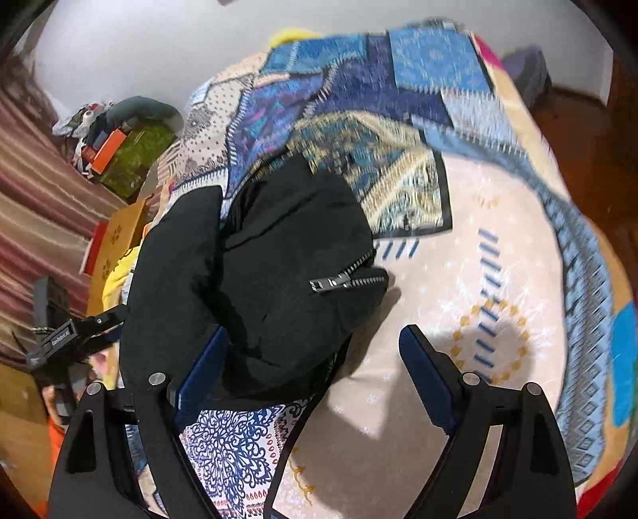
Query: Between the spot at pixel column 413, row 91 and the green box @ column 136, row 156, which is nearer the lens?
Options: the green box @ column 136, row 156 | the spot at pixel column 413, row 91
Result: the spot at pixel column 413, row 91
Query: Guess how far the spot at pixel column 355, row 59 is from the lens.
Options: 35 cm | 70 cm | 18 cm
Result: 35 cm
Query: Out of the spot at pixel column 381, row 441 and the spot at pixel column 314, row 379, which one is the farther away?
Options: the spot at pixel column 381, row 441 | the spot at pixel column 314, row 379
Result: the spot at pixel column 314, row 379
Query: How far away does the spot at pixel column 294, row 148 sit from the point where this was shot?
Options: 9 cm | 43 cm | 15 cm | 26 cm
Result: 26 cm
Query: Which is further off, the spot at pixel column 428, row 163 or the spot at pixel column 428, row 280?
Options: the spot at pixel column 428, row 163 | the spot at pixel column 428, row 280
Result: the spot at pixel column 428, row 163
